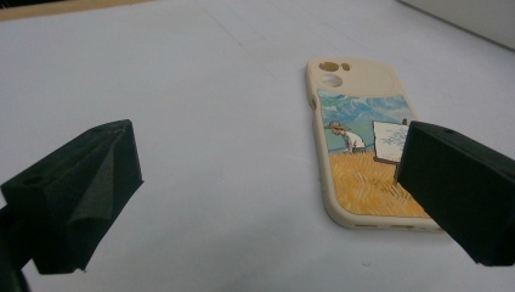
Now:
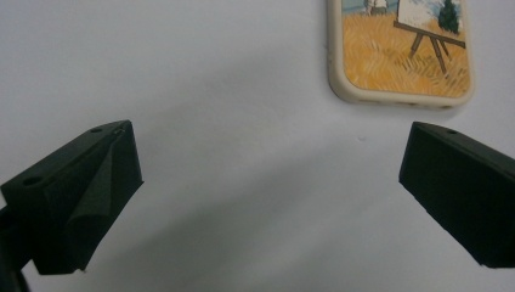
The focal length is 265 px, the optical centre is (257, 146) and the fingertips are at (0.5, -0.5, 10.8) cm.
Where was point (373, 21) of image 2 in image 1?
[356, 157]
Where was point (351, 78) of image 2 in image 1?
[344, 205]
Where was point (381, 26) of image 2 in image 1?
[364, 161]
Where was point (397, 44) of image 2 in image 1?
[381, 174]
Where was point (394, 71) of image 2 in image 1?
[382, 197]
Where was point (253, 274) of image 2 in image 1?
out of view
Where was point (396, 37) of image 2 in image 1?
[378, 169]
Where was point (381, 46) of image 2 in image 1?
[367, 177]
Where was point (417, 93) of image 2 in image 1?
[409, 216]
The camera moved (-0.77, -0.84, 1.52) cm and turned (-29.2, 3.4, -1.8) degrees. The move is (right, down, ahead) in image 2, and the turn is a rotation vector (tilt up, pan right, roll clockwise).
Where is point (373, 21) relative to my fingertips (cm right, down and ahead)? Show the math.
Same point in image 1: (356, 157)
Lens distortion: small
Corrected for the turn = (356, 157) rotated by (29.2, -3.4, 1.8) degrees = (350, 17)
Parallax in x = 350 − 373 = -23 px
Pixels from centre = 350 − 257 = 93 px
Depth = (focal length × move right − pixels from centre × move ahead) ÷ parallax = (265 × (-0.77) − 93 × 1.52) ÷ (-23) = (-204.05 − 141.36) ÷ (-23) = -345.41 ÷ (-23) = 15.0 cm
Right of the camera = (x − centre x) × depth ÷ focal length = (373 − 257) × 15.0 ÷ 265 = 6.6 cm
Down from the camera = (y − centre y) × depth ÷ focal length = (21 − 146) × 15.0 ÷ 265 = -7.1 cm
Offset = (right, down, depth) − fingertips = (6.6, -7.1, 15.0) − (0.5, -0.5, 10.8) = (6.1, -6.6, 4.2) cm
Would the fingertips close on that exact spot? no
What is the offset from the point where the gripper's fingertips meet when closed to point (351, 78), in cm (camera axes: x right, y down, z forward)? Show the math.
Same point in image 1: (344, 205)
Lens distortion: small
Corrected for the turn = (344, 205) rotated by (29.2, -3.4, 1.8) degrees = (328, 69)
Parallax in x = 328 − 351 = -23 px
Pixels from centre = 328 − 257 = 71 px
Depth = (focal length × move right − pixels from centre × move ahead) ÷ parallax = (265 × (-0.77) − 71 × 1.52) ÷ (-23) = (-204.05 − 107.92) ÷ (-23) = -311.97 ÷ (-23) = 13.6 cm
Right of the camera = (x − centre x) × depth ÷ focal length = (351 − 257) × 13.6 ÷ 265 = 4.8 cm
Down from the camera = (y − centre y) × depth ÷ focal length = (78 − 146) × 13.6 ÷ 265 = -3.5 cm
Offset = (right, down, depth) − fingertips = (4.8, -3.5, 13.6) − (0.5, -0.5, 10.8) = (4.3, -3.0, 2.8) cm
Would the fingertips close on that exact spot? no
